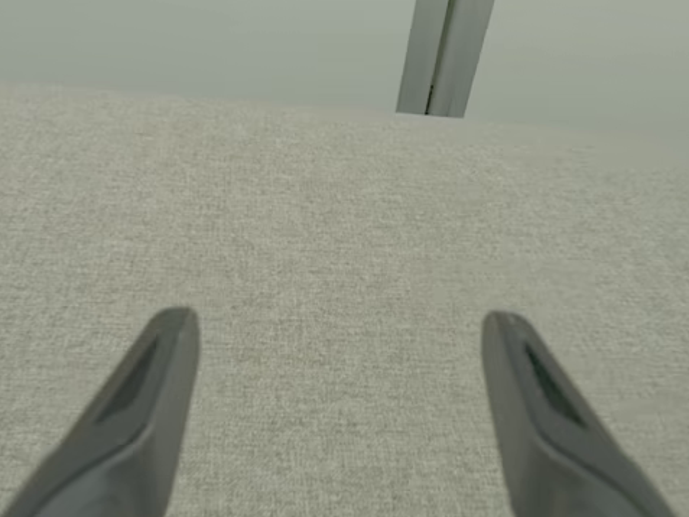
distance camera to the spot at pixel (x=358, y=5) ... 0.691 meters
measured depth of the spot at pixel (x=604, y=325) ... 0.269 meters
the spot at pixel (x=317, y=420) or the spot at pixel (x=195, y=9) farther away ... the spot at pixel (x=195, y=9)
